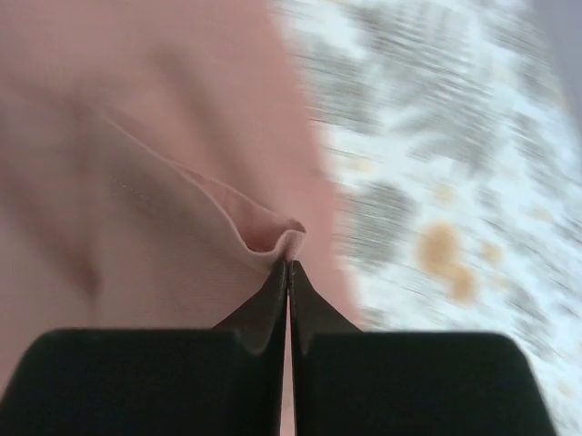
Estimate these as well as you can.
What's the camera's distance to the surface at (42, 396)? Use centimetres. I'd say 3.0 centimetres.
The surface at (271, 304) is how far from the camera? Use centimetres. That's 9.5 centimetres.
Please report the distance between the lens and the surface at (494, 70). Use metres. Somewhere near 0.278 metres.
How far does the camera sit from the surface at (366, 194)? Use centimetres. Around 23.5 centimetres.
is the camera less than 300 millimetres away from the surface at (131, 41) yes
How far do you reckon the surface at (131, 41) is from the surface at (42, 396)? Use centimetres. Looks like 17.4 centimetres.
